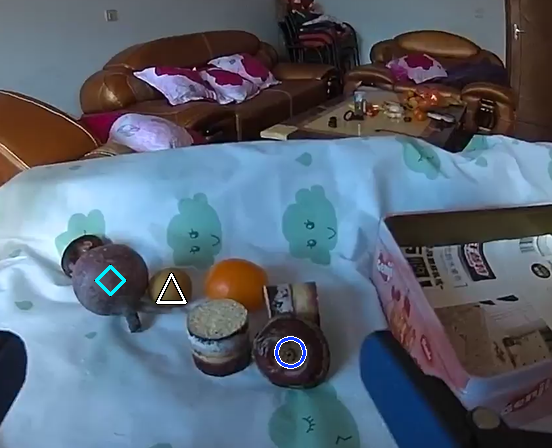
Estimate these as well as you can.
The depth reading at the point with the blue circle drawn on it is 8 inches.
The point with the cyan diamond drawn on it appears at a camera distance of 9 inches.
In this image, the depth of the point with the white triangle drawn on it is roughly 10 inches.
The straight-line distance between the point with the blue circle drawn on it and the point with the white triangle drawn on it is 4 inches.
